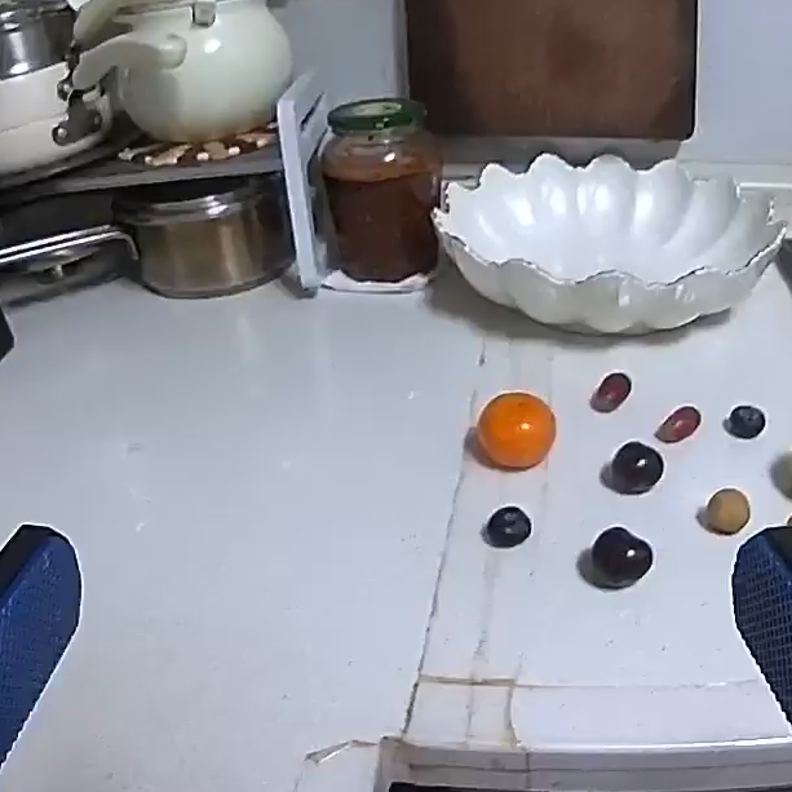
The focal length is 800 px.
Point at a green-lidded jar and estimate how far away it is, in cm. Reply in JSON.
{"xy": [383, 166], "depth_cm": 63.7}
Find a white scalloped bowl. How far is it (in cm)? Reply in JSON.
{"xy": [605, 247], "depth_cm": 70.5}
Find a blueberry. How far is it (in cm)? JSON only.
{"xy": [633, 468], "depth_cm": 41.0}
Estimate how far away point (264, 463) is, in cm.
47.2
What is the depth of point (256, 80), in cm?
65.1
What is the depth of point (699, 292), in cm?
51.5
